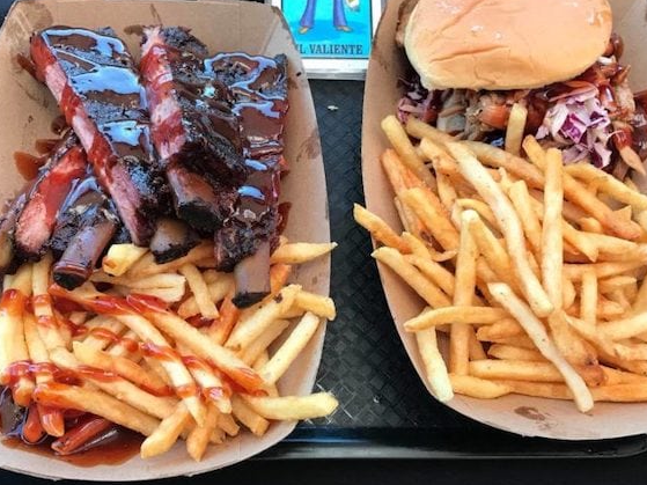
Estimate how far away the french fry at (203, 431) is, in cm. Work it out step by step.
Edge pixels: (214, 407), (190, 457)
Physical size ≈ 2.1 cm
Size in the image = √((214 - 190)² + (457 - 407)²) = 55 px
Focal length ≈ 780 px
Distance from the camera = focal length · physical size / size in the image = 780 · 2.1 / 55 = 29.8 cm
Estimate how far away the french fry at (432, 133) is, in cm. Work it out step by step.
Edge pixels: (408, 118), (455, 141)
Physical size ≈ 2.7 cm
Size in the image = √((455 - 408)² + (141 - 118)²) = 52 px
Distance from the camera = focal length · physical size / size in the image = 780 · 2.7 / 52 = 40.5 cm
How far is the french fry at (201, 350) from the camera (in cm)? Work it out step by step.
Edge pixels: (148, 306), (267, 394)
Physical size ≈ 5.7 cm
Size in the image = √((267 - 148)² + (394 - 306)²) = 148 px
Distance from the camera = focal length · physical size / size in the image = 780 · 5.7 / 148 = 30.0 cm
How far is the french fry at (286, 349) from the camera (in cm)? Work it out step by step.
Edge pixels: (316, 315), (265, 380)
Physical size ≈ 3.3 cm
Size in the image = √((316 - 265)² + (380 - 315)²) = 83 px
Distance from the camera = focal length · physical size / size in the image = 780 · 3.3 / 83 = 31.0 cm
